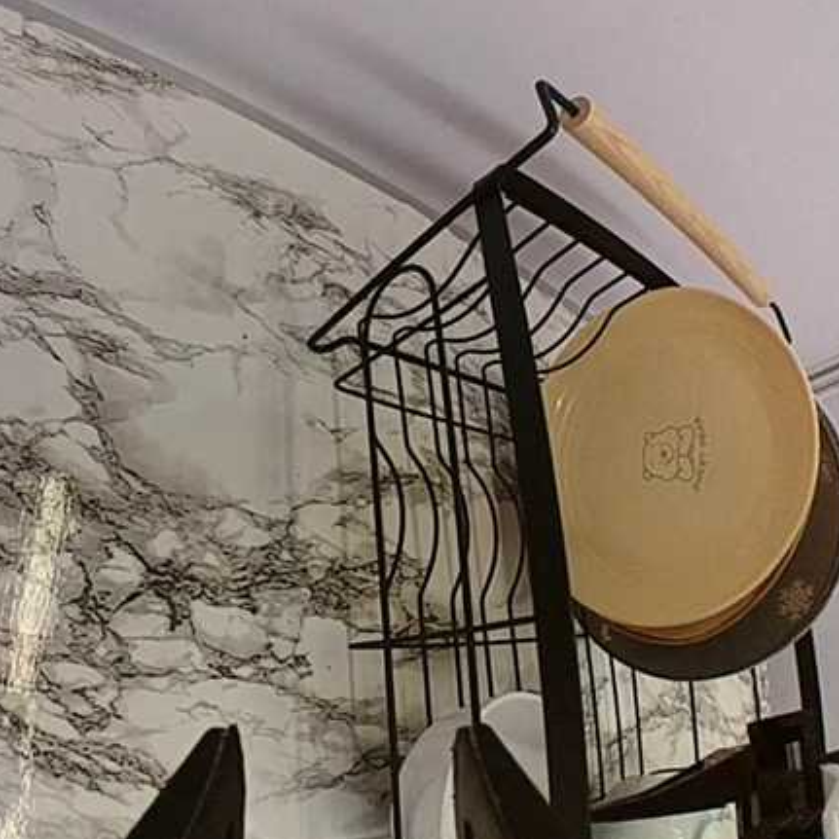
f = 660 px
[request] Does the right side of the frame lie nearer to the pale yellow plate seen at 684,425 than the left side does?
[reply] yes
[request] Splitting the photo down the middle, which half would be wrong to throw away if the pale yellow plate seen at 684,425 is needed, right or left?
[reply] right
